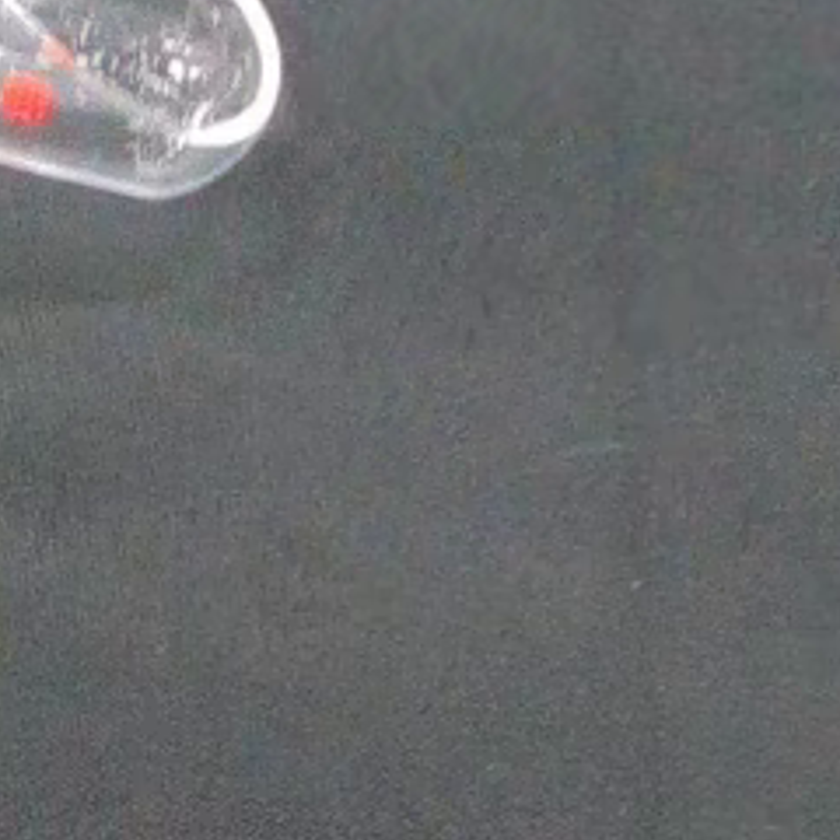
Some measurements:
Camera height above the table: 24.3 cm
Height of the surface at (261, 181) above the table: 0.0 cm
